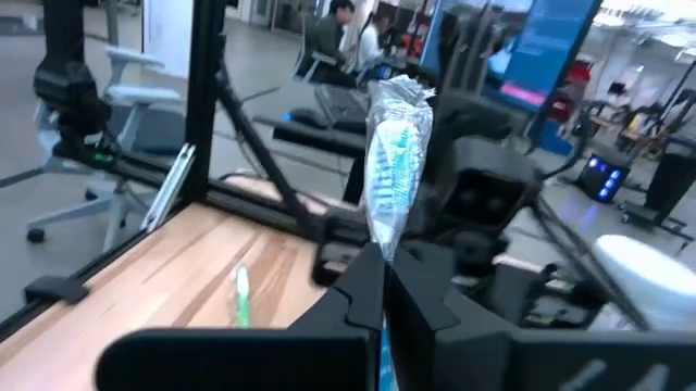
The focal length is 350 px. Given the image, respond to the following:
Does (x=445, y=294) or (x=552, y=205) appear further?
(x=552, y=205)

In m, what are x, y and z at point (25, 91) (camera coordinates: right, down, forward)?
(-2.516, -0.814, 2.727)

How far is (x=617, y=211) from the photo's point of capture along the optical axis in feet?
12.762

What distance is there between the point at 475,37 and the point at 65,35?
0.613 meters

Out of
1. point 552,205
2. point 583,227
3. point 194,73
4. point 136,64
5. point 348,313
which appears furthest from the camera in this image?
point 552,205

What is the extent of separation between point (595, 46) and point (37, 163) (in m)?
6.141

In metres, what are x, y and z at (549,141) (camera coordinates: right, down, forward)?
(3.055, -0.825, 5.316)

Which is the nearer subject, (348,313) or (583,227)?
(348,313)

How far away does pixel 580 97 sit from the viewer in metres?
5.024

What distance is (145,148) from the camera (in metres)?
1.294

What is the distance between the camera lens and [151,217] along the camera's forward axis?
21.47 inches

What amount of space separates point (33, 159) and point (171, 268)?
221.6cm

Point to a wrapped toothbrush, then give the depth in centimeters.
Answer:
(394, 163), 11.8 centimeters

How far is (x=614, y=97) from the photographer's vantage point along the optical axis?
467.4 cm

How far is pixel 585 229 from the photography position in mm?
3188

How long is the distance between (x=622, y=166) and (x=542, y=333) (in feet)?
15.995

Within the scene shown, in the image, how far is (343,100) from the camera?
47.56 inches

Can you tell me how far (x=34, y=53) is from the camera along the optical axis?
343.2 cm
